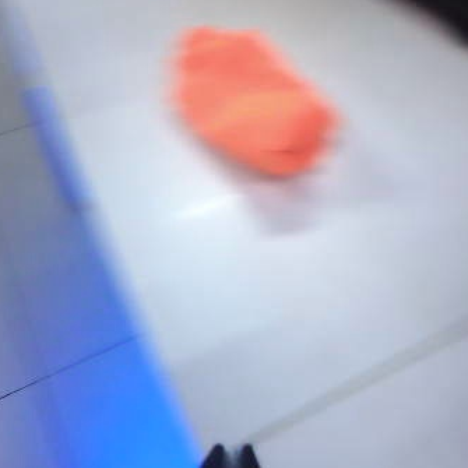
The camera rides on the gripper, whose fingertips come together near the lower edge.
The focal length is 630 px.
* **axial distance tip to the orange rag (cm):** 41.1
